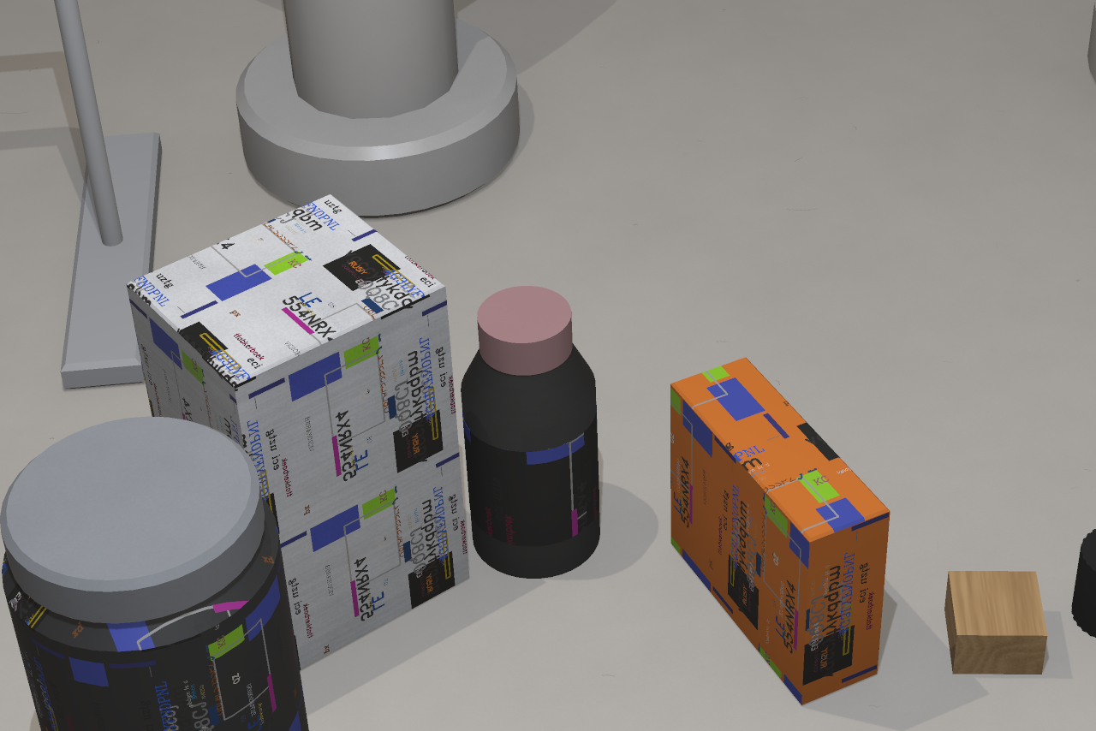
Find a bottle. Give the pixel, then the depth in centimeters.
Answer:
(531, 437), 71.5 centimeters

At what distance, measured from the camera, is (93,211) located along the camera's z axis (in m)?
0.91

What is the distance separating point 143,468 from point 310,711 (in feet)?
0.51

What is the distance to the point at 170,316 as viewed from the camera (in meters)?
0.67

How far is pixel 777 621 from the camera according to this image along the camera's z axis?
700 millimetres

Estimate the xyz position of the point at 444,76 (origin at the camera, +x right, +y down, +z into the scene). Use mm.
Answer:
(-43, -119, 925)

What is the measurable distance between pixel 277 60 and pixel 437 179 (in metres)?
0.10

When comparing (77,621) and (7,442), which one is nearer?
(77,621)

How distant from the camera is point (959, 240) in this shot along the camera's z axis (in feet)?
2.94

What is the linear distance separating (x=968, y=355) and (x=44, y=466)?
38.6cm

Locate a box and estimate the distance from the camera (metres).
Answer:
(777,529), 0.678 metres

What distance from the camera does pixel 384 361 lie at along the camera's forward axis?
26.66 inches

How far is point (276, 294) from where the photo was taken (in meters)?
0.68

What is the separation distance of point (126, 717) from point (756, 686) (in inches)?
8.77

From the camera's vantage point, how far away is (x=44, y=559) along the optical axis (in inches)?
21.90

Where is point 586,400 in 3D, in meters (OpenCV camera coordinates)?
(0.013, 0.011, 0.721)

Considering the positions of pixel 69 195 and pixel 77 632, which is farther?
pixel 69 195

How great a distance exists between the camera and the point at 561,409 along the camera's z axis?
0.71 metres
